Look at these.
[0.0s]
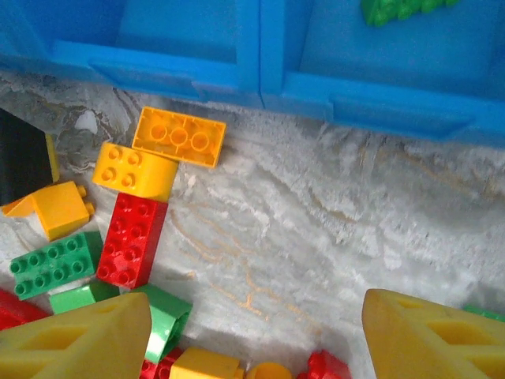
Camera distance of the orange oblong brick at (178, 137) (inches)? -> Approx. 8.6 inches.
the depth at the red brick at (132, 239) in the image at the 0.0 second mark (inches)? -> Approx. 8.5 inches.
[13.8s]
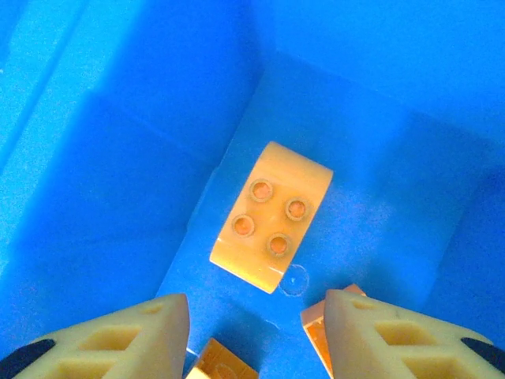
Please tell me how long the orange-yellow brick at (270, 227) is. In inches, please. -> Approx. 2.3 inches.
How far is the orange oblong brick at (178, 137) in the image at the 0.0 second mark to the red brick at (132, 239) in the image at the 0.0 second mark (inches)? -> Approx. 3.1 inches.
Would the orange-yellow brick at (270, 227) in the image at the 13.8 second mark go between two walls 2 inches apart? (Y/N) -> Y.
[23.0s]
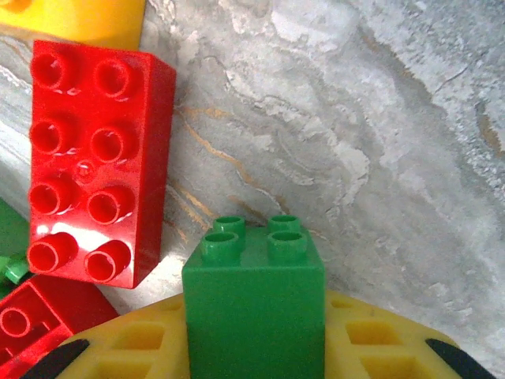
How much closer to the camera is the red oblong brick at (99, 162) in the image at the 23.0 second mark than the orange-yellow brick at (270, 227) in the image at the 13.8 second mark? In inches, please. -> 1.8 inches.
